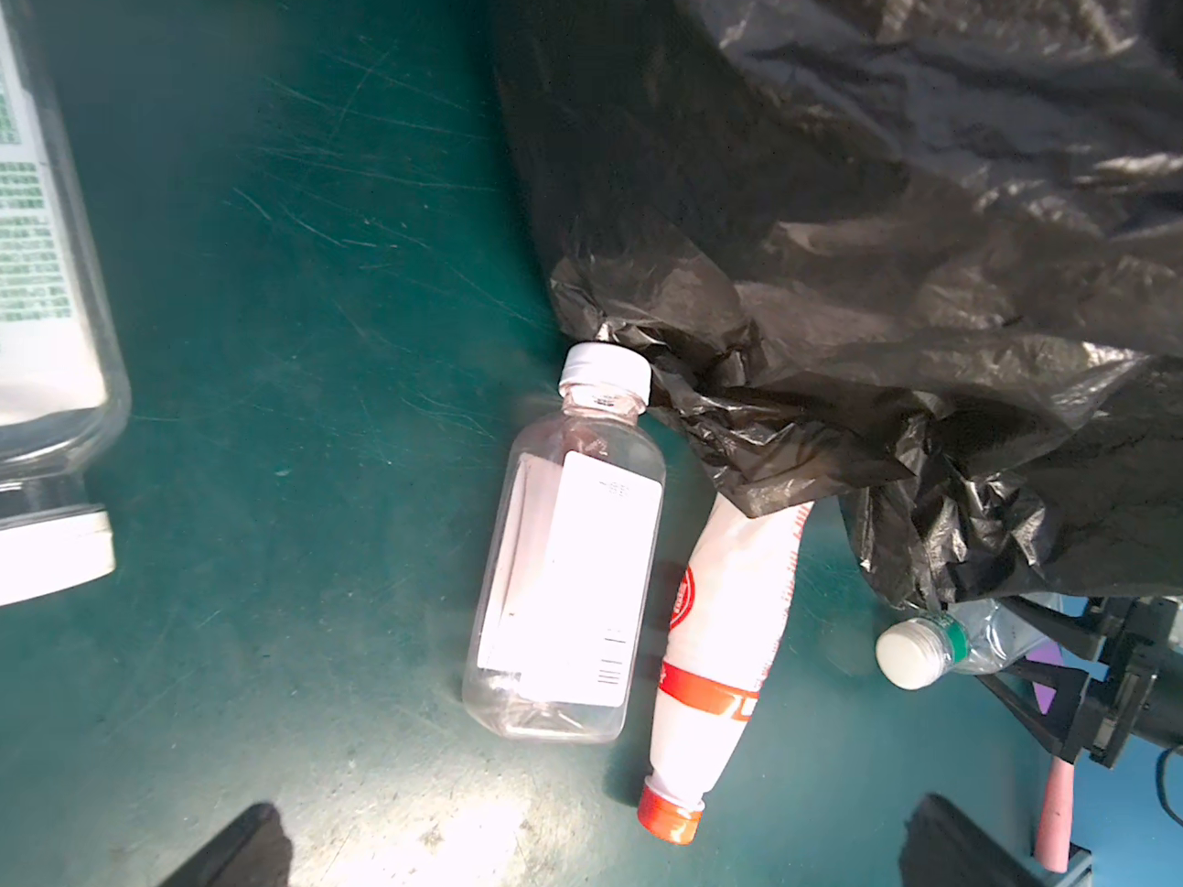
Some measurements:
Q1. Estimate depth: the white-labelled bottle located at (578, 515).
A1. 25.1 cm

Q2. How wide do my fingers need to spread to hold the white-labelled bottle located at (578, 515)?
A2. 6.9 cm

